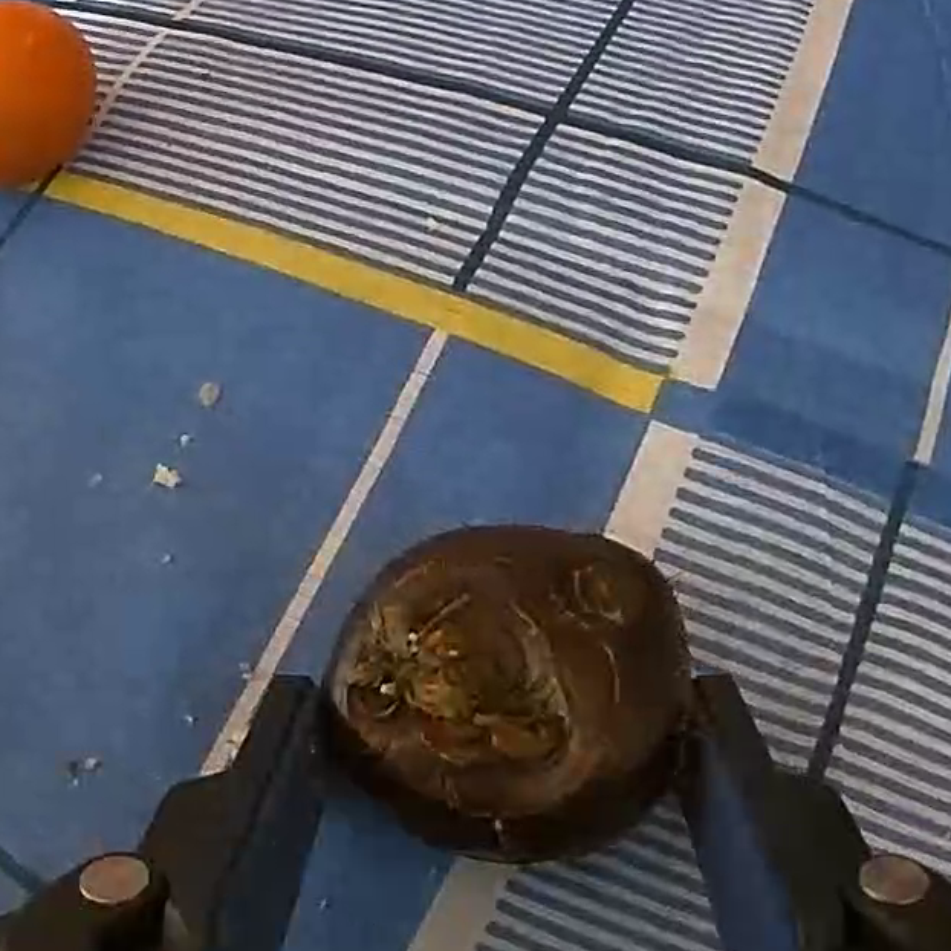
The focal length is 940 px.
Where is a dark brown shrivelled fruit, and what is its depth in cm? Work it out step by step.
Location: (511, 690)
Opposite edges: (350, 613), (676, 748)
Size in pixels = sqrt((676 - 350)^2 + (748 - 613)^2) = 353 px
Actual size ≈ 4.2 cm
Distance = focal length * actual size / size in pixels = 940 * 4.2 / 353 = 11.2 cm
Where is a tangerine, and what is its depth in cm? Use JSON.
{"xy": [2, 90], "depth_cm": 15.0}
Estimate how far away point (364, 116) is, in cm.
17.0
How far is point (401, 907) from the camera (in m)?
0.114
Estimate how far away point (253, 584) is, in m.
0.135
